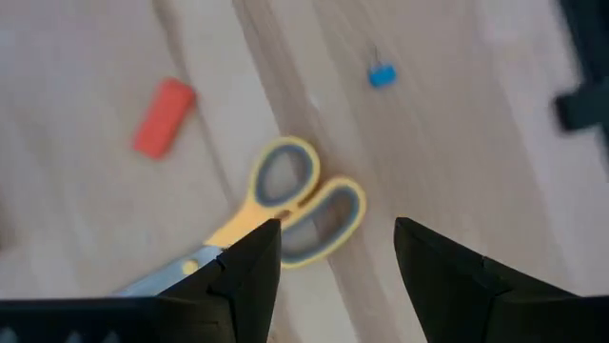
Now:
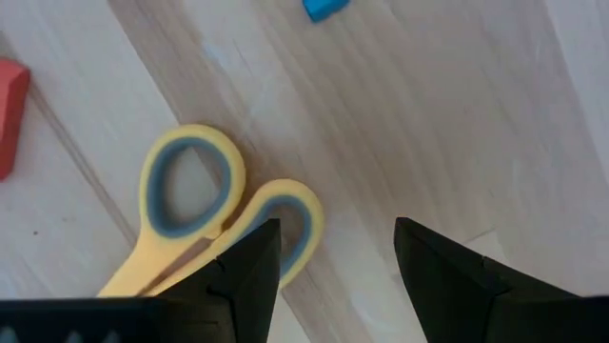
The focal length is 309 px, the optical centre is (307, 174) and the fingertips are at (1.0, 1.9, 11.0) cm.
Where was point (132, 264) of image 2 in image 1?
[238, 220]
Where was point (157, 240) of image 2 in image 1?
[256, 207]
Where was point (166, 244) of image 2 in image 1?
[261, 210]
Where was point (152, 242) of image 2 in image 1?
[253, 208]
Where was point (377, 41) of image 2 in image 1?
[410, 104]
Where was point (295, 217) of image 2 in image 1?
[347, 203]
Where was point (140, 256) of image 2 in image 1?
[244, 216]
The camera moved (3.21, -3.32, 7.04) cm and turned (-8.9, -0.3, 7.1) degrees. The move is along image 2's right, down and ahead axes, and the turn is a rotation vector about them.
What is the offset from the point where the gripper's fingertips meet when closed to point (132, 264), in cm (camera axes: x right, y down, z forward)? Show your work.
In image 1: (238, 220)
Lens distortion: small
Corrected for the turn = (238, 220) rotated by (8.9, 0.3, -7.1) degrees = (244, 180)
Parallax in x = 244 - 132 = 112 px
Pixels from centre = 244 - 307 = -63 px
Depth = (focal length * move right - pixels from centre * move ahead) / parallax = (309 * 3.21 - (-63) * 7.04) / 112 = (991.89 - (-443.52)) / 112 = 1435.41 / 112 = 12.8 cm
Right of the camera = (x - centre x) * depth / focal length = (132 - 307) * 12.8 / 309 = -7.2 cm
Down from the camera = (y - centre y) * depth / focal length = (264 - 174) * 12.8 / 309 = 3.7 cm
Offset = (right, down, depth) - fingertips = (-7.2, 3.7, 12.8) - (1.0, 1.9, 11.0) = (-8.2, 1.8, 1.8) cm
Between the fingers? no
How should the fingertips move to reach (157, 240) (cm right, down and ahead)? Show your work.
In image 1: (256, 207)
Lens distortion: small
Corrected for the turn = (256, 207) rotated by (8.9, 0.3, -7.1) degrees = (259, 165)
Parallax in x = 259 - 157 = 102 px
Pixels from centre = 259 - 307 = -48 px
Depth = (focal length * move right - pixels from centre * move ahead) / parallax = (309 * 3.21 - (-48) * 7.04) / 102 = (991.89 - (-337.92)) / 102 = 1329.81 / 102 = 13.0 cm
Right of the camera = (x - centre x) * depth / focal length = (157 - 307) * 13.0 / 309 = -6.3 cm
Down from the camera = (y - centre y) * depth / focal length = (240 - 174) * 13.0 / 309 = 2.8 cm
Offset = (right, down, depth) - fingertips = (-6.3, 2.8, 13.0) - (1.0, 1.9, 11.0) = (-7.3, 0.9, 2.0) cm
Between the fingers? no
